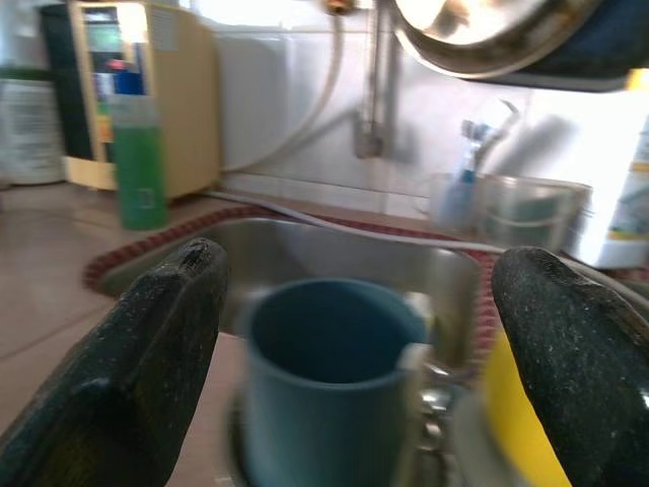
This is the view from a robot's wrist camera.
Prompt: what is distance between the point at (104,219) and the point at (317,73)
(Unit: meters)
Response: around 0.386 meters

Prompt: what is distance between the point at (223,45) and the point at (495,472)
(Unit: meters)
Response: around 0.711 meters

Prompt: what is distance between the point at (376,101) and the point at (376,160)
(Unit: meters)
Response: around 0.092 meters

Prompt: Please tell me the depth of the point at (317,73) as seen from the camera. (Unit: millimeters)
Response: around 642 millimeters

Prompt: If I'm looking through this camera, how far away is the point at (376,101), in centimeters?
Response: around 60.4 centimeters

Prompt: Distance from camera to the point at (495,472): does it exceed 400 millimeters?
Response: no

